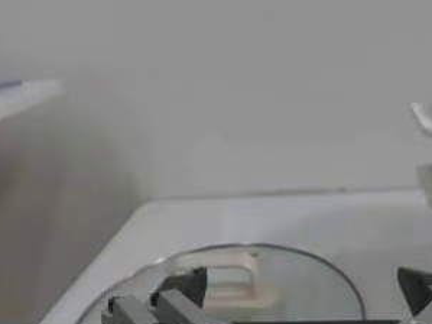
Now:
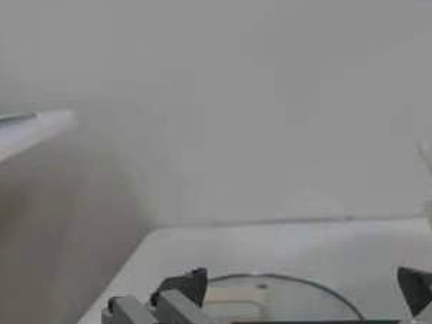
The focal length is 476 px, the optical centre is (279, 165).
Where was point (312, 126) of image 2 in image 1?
[304, 97]
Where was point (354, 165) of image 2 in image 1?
[347, 137]
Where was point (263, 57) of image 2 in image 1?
[254, 25]
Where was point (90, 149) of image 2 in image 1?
[78, 121]
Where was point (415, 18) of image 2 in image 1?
out of view
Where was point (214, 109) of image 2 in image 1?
[205, 79]
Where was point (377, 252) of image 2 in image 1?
[369, 222]
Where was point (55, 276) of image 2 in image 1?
[46, 251]
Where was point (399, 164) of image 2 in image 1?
[392, 135]
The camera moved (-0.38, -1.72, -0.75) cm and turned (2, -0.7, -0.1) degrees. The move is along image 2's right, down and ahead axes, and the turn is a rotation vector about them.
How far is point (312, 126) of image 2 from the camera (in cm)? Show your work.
Same point in image 1: (304, 97)
Lens distortion: small
Without the rotation = (304, 97) rotated by (-2, 0.7, 0.1) degrees = (310, 114)
Disparity in y = 114 - 126 = -12 px
Pixels from centre = 114 - 165 = -51 px
Depth = (focal length * move down - pixels from centre * move ahead) / disparity = (476 * (-1.72) - (-51) * (-0.75)) / (-12) = (-818.72 - 38.25) / (-12) = -856.97 / (-12) = 71.4 cm
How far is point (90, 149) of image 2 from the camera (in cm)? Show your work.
Same point in image 1: (78, 121)
Lens distortion: small
Without the rotation = (78, 121) rotated by (-2, 0.7, 0.1) degrees = (85, 138)
Disparity in y = 138 - 149 = -11 px
Pixels from centre = 138 - 165 = -27 px
Depth = (focal length * move down - pixels from centre * move ahead) / disparity = (476 * (-1.72) - (-27) * (-0.75)) / (-11) = (-818.72 - 20.25) / (-11) = -838.97 / (-11) = 76.3 cm
